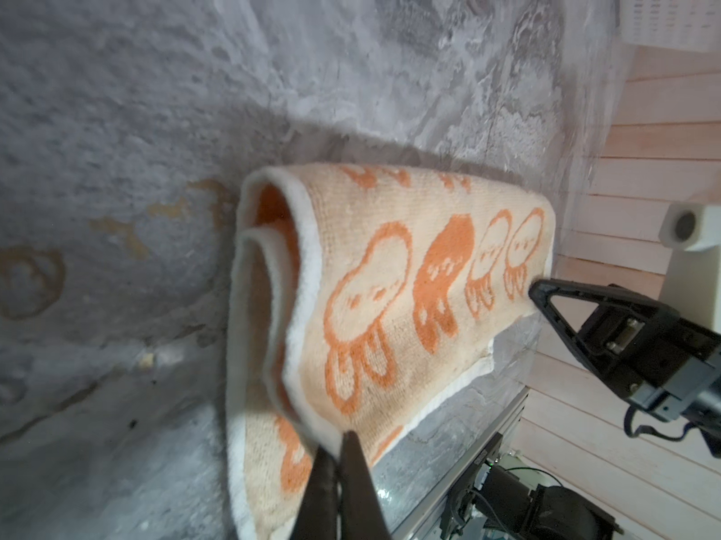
For the point at <218, 425> versus the point at <25, 170>, closer to the camera is the point at <25, 170>.
For the point at <619, 233> versus the point at <16, 504>, closer to the camera is the point at <16, 504>.
The distance between the lens and the point at <331, 254> is 0.08 meters.
Relative to the camera, the point at <304, 215> sits at a depth of 0.08 meters.
distance from the point at <331, 254> to the point at <619, 233> is roughly 0.73 meters
The point at <16, 504> and the point at <25, 170> sit about 0.07 meters from each other.
The segment joining the point at <592, 137> and the point at <304, 215> has a length of 0.54 meters.
